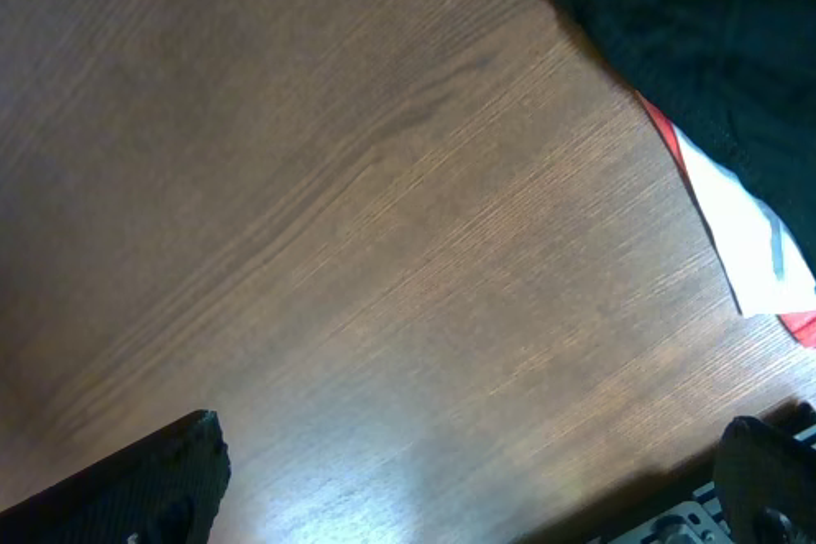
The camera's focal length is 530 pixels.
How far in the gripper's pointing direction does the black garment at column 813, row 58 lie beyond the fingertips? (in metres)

about 0.235 m

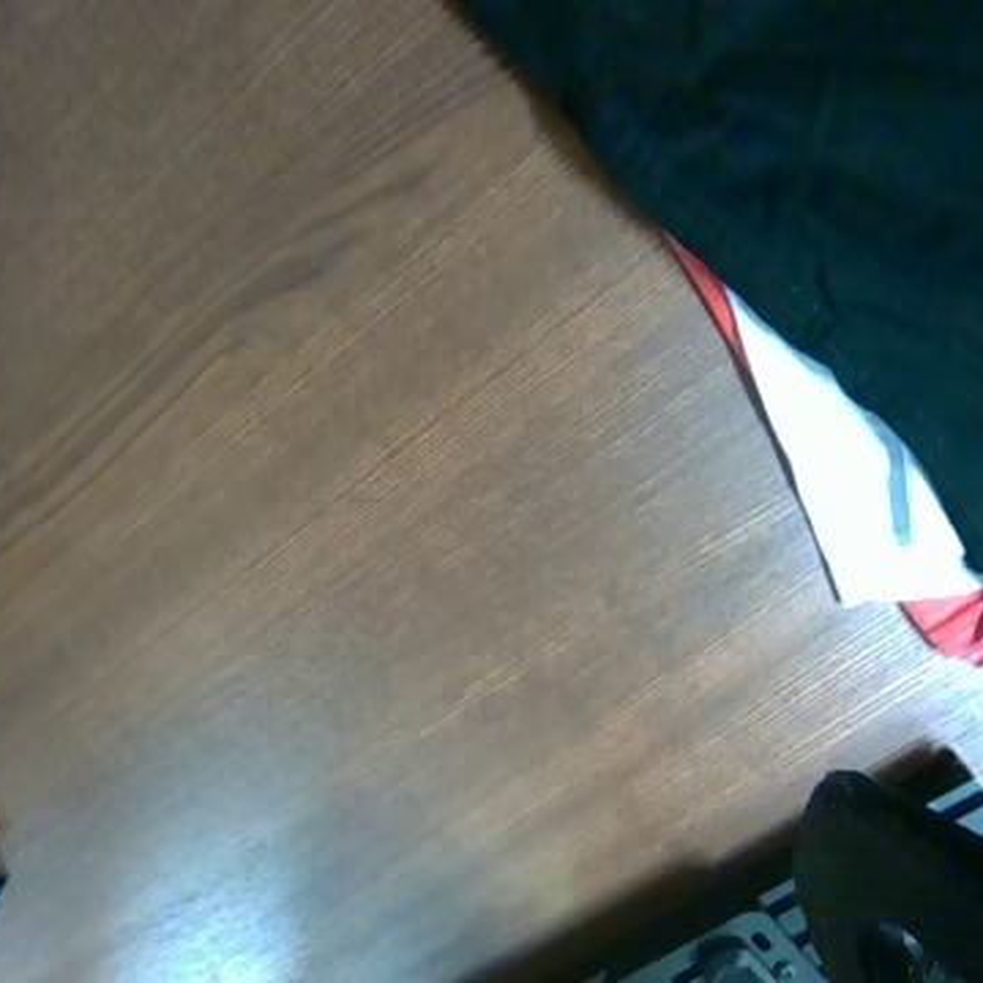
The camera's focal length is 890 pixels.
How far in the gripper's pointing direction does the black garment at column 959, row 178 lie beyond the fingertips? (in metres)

about 0.235 m

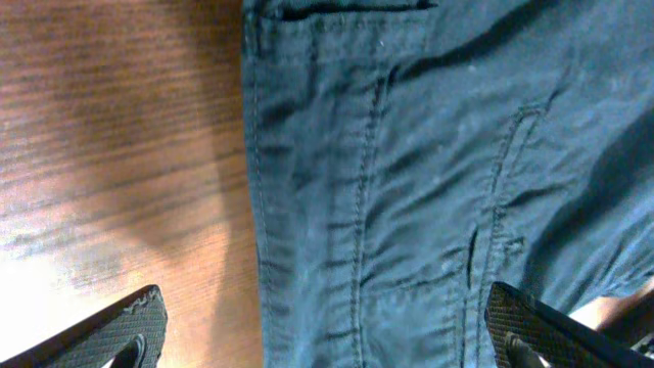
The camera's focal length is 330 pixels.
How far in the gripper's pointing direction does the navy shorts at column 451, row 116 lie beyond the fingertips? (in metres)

about 0.065 m

